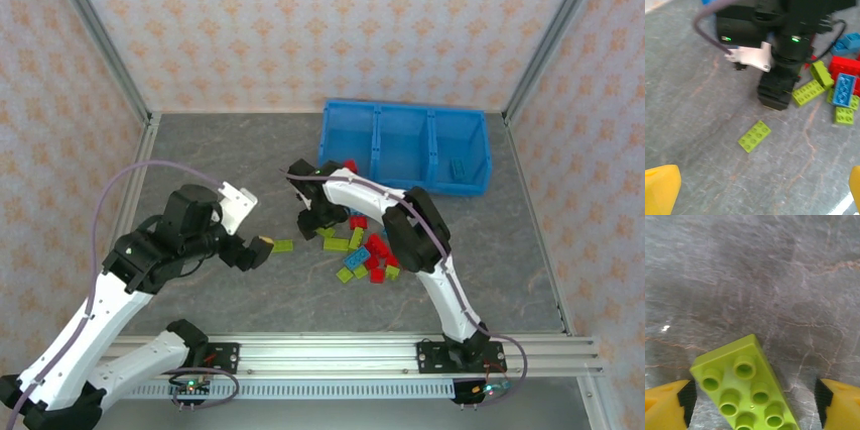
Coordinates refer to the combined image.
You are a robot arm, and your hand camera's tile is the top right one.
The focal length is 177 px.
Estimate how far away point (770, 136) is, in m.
0.36
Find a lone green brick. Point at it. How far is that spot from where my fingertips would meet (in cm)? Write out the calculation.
Where the fingertips would meet: at (764, 173), depth ~ 9.4 cm
Lone green brick: at (754, 135), depth ~ 35.3 cm
Ahead = object depth - fingertip depth = 35.3 - 9.4 = 25.9 cm
Right of the fingertips ~ -1.7 cm
Down from the fingertips ~ 2.0 cm
Distance = sqrt(ahead**2 + right**2 + down**2) = sqrt(25.9**2 + (-1.7)**2 + 2.0**2) = 26.0 cm
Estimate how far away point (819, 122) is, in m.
0.37
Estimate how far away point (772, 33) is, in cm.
22.9
